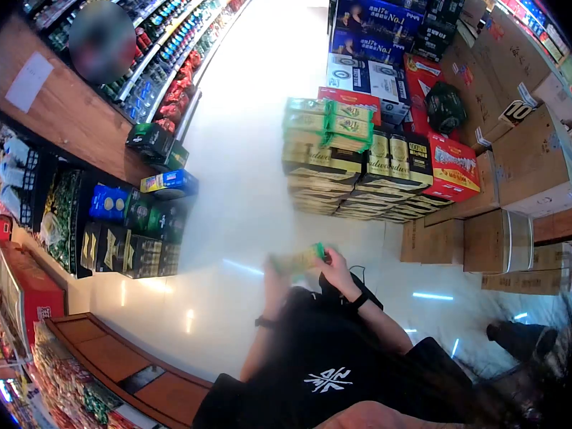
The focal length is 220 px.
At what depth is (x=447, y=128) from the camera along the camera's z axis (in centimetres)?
69.8

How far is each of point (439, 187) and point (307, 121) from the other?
22.26 inches

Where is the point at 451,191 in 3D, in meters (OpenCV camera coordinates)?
(0.674, -0.095, 0.703)

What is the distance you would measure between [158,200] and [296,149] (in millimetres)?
1140

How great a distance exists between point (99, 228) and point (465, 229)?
1853 mm

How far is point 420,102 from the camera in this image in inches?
32.00

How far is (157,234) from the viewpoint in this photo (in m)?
1.32

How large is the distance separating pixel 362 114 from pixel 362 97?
1.064 feet

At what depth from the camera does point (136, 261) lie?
1.05 metres

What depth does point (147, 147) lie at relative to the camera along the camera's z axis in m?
1.22

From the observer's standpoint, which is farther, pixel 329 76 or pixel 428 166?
pixel 329 76

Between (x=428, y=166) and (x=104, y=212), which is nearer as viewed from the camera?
(x=428, y=166)

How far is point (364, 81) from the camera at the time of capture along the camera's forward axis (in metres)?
0.84

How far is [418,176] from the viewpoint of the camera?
67.7cm

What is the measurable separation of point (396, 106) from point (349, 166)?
0.47m

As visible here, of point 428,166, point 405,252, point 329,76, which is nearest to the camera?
point 428,166

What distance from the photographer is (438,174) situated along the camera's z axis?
26.42 inches

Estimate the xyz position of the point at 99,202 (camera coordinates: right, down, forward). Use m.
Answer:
(-0.990, -0.065, 0.857)

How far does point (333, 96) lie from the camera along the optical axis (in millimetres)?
811

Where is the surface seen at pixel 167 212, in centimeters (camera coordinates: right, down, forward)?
(-82.6, -1.6, 137.3)

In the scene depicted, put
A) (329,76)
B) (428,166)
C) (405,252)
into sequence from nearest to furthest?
1. (428,166)
2. (329,76)
3. (405,252)

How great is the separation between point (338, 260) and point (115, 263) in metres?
1.17

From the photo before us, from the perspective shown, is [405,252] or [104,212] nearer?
[104,212]
